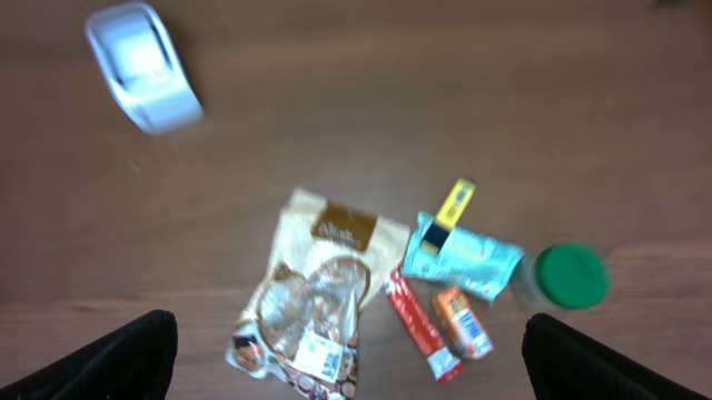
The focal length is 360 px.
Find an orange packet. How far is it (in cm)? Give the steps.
Pixel: (465, 331)
Edge pixels: (447, 333), (475, 316)
Apparent size = √((475 − 447)² + (333 − 316)²) = 33 px
Actual size ≈ 3.6 cm
Distance = focal length × actual size ÷ apparent size = 360 × 3.6 ÷ 33 = 39.3 cm
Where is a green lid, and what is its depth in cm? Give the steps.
Pixel: (572, 273)
Edge pixels: (536, 276), (607, 276)
Apparent size = 607 − 536 = 71 px
Actual size ≈ 6.7 cm
Distance = focal length × actual size ÷ apparent size = 360 × 6.7 ÷ 71 = 34.0 cm
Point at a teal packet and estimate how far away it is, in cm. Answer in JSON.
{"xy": [473, 265], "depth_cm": 41.9}
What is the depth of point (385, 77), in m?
0.527
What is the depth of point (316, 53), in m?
0.542
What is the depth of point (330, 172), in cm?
48.3
